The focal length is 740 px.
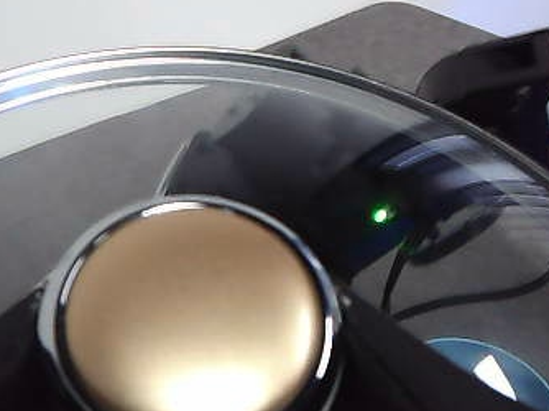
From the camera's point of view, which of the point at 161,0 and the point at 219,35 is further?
the point at 219,35

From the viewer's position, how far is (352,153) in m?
0.206

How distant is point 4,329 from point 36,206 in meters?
0.611

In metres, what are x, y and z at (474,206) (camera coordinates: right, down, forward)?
(0.050, 0.000, 0.198)

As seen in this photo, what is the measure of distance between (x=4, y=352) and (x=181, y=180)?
118mm

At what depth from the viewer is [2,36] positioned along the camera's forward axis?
0.856 metres

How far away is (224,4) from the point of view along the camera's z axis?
1.085 m

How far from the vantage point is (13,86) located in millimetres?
193

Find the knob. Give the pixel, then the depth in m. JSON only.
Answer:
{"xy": [194, 324], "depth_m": 0.098}

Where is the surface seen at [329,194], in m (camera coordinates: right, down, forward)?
(0.015, -0.003, 0.208)

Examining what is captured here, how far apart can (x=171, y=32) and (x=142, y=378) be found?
99.1cm

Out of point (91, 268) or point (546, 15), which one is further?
point (546, 15)

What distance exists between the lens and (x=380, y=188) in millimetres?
204

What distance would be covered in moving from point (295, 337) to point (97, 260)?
29 millimetres

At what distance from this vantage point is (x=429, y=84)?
47.1 centimetres

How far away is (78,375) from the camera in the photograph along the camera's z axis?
9.2 cm

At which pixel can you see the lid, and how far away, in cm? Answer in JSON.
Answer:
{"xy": [194, 234], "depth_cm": 10.7}

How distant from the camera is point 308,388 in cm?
9.5

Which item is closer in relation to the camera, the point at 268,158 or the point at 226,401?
the point at 226,401
